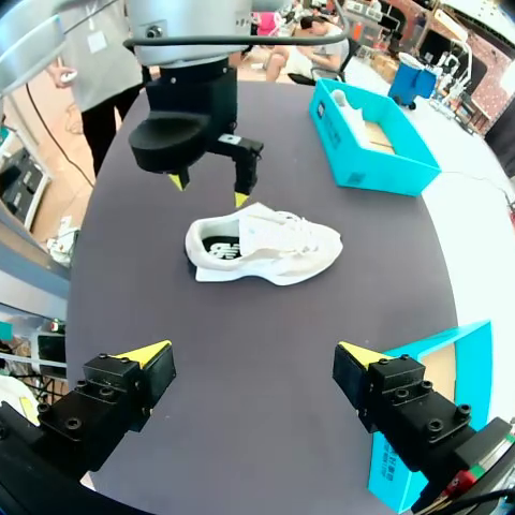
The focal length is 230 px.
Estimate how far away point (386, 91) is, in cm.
244.9
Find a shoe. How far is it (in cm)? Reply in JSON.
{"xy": [263, 244], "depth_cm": 35.1}
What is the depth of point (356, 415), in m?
0.347
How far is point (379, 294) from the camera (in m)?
0.437
